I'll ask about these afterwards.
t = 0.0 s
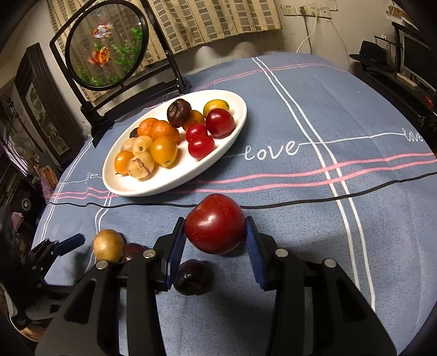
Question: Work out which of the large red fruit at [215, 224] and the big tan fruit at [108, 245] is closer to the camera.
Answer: the large red fruit

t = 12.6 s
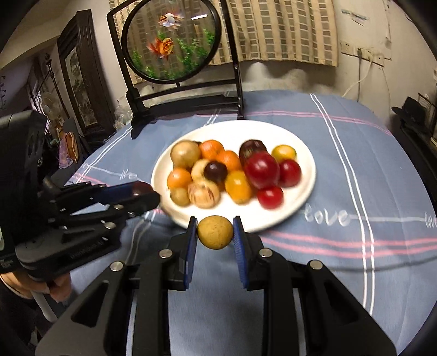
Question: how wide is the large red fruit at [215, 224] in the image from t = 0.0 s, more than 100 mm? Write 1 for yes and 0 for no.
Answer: 0

